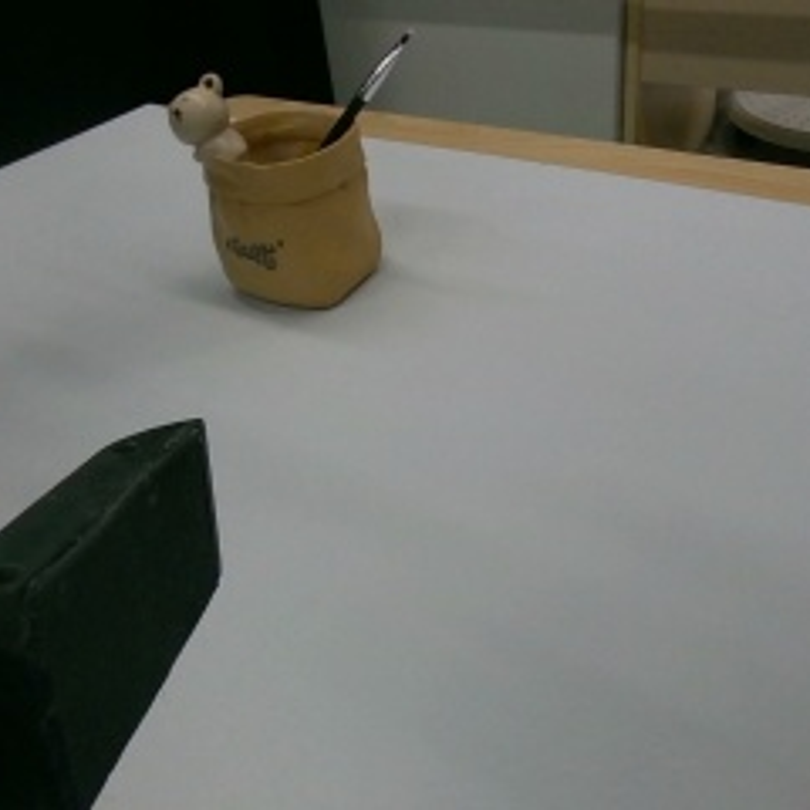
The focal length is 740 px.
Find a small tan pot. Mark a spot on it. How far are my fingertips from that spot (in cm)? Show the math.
Where the fingertips would meet: at (525, 447), depth ≈ 11.2 cm
Small tan pot: at (291, 214), depth ≈ 33.3 cm
Forward = object depth - fingertip depth = 33.3 - 11.2 = 22.1 cm
Right of the fingertips ≈ -8.9 cm
Down from the fingertips ≈ -9.3 cm
Total distance = √(forward² + right² + down²) = √(22.1² + (-8.9)² + (-9.3)²) = 25.6 cm
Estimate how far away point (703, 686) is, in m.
0.200
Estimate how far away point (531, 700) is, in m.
0.202
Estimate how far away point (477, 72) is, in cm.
153.8
